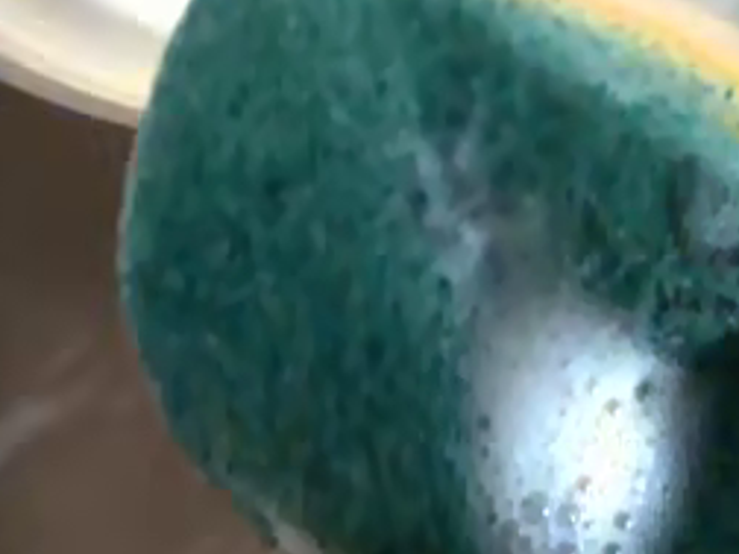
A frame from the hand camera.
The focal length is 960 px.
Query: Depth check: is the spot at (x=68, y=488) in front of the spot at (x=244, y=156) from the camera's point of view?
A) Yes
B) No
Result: B
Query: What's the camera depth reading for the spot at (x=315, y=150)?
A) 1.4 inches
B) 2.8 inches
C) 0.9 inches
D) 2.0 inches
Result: B
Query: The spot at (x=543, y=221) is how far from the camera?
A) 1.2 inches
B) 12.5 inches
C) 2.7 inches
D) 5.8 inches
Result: C
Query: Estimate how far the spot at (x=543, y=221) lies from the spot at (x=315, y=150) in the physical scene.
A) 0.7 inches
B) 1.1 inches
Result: A
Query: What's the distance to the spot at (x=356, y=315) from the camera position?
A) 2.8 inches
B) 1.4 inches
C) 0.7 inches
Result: A
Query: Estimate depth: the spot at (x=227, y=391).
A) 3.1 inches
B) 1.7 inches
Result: A
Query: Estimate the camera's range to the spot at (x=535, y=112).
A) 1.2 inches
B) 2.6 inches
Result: B
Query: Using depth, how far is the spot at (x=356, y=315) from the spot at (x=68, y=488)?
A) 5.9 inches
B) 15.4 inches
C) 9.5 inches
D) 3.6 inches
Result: A
